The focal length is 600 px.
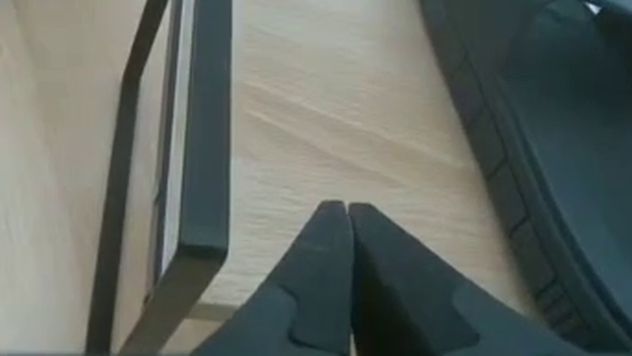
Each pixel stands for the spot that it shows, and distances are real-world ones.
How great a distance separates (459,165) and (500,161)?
0.067 ft

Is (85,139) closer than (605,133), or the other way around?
(605,133)

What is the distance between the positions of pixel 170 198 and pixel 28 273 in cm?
18.1

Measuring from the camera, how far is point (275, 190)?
0.625 feet

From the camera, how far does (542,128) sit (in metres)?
0.219

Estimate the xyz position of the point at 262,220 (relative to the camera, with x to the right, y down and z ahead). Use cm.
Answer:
(-1.6, 1.2, 18.2)

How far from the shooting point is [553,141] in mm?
218

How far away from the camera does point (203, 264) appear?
0.132 meters

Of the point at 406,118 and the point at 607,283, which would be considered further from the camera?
the point at 406,118

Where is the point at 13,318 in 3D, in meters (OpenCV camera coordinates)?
(-0.136, 0.063, 0.271)

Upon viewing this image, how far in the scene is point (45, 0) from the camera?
1.234ft

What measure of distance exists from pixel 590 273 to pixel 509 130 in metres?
0.057

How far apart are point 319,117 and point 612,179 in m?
0.109

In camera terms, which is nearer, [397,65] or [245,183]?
[245,183]

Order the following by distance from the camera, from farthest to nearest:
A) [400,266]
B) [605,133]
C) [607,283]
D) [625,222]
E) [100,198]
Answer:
[100,198] → [605,133] → [625,222] → [607,283] → [400,266]

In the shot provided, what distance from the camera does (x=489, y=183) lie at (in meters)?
0.226

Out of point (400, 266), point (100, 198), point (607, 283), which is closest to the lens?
point (400, 266)

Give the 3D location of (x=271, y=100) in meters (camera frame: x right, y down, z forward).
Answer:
(-0.016, -0.027, 0.210)

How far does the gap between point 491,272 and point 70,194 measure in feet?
0.713

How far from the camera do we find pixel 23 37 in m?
0.353

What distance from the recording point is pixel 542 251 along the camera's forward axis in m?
0.197

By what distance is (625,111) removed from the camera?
0.252 meters

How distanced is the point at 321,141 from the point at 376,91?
0.135 ft
